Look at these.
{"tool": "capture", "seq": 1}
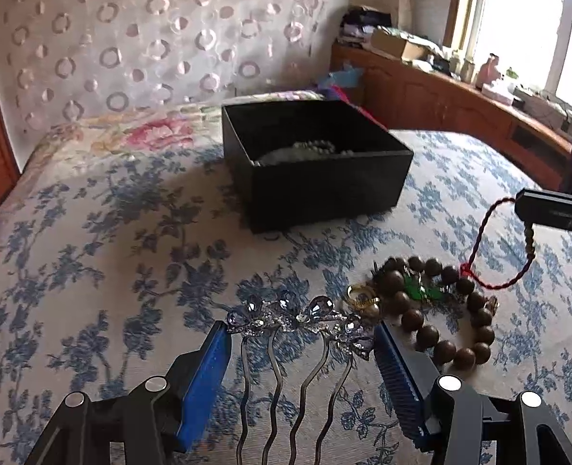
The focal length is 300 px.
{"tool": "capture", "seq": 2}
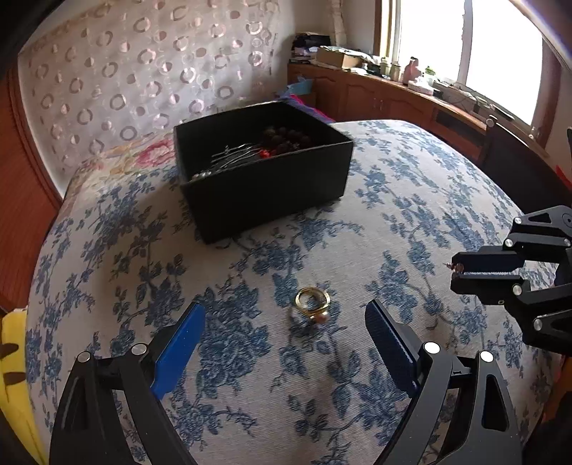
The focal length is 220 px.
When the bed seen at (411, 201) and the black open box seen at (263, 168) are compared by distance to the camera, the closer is the black open box.
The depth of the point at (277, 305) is 129 millimetres.
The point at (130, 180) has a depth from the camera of 220 millimetres.
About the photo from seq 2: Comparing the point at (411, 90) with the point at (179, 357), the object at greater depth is the point at (411, 90).
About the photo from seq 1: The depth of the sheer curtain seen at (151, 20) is 1364 millimetres.
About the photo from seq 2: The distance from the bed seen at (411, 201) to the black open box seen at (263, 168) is 153 millimetres.
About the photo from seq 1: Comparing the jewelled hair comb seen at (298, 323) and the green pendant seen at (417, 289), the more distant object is the green pendant.
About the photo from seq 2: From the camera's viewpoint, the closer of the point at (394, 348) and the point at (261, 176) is the point at (394, 348).
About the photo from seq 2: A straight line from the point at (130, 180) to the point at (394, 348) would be 308 millimetres long.
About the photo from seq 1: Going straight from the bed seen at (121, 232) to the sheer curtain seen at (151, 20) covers 1913 millimetres.
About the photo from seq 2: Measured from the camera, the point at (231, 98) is 1646 millimetres away.
